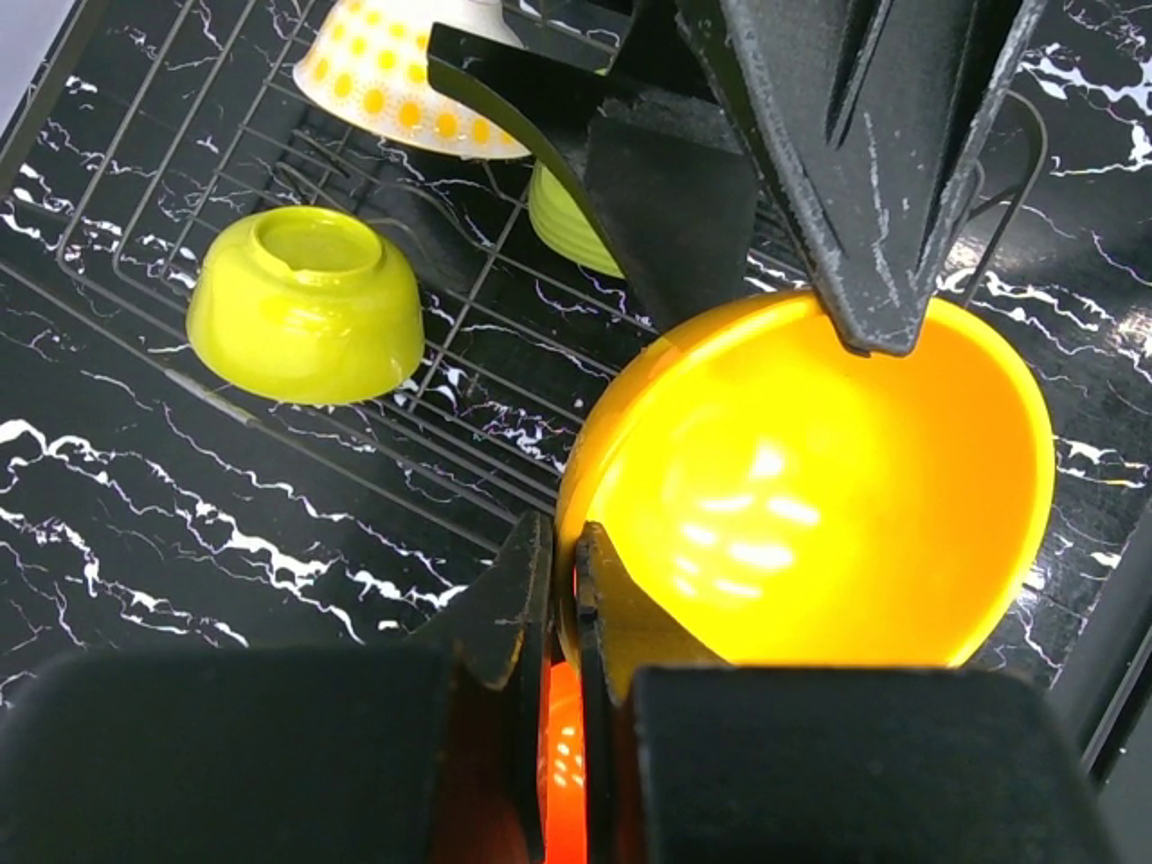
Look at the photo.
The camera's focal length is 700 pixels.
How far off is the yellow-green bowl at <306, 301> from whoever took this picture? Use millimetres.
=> ~302 millimetres
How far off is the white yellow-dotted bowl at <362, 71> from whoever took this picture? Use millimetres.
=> ~297 millimetres
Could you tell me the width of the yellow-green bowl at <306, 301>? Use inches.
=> ~4.0 inches
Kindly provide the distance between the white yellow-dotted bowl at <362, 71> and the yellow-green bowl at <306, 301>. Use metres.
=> ~0.101 metres
